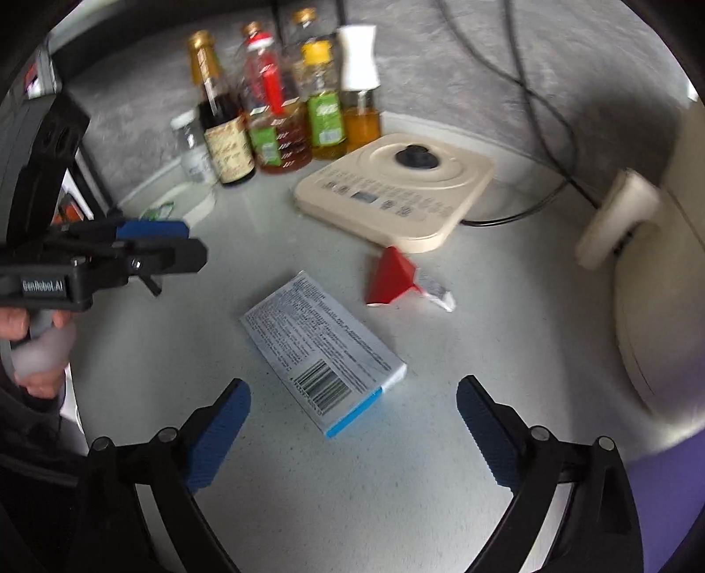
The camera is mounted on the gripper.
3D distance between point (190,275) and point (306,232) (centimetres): 13.2
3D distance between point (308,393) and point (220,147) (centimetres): 34.0
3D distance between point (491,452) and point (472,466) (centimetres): 8.2
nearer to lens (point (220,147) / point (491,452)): point (491,452)
